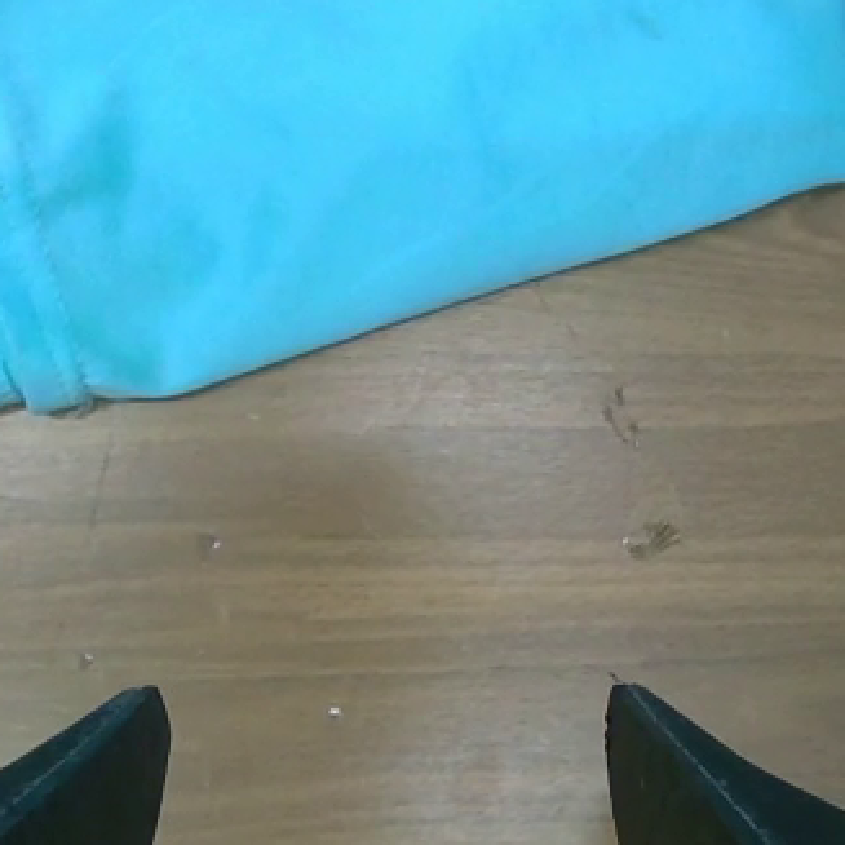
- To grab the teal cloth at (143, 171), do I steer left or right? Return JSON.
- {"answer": "left"}
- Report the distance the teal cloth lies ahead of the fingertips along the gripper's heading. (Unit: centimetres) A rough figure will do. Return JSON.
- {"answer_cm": 16}
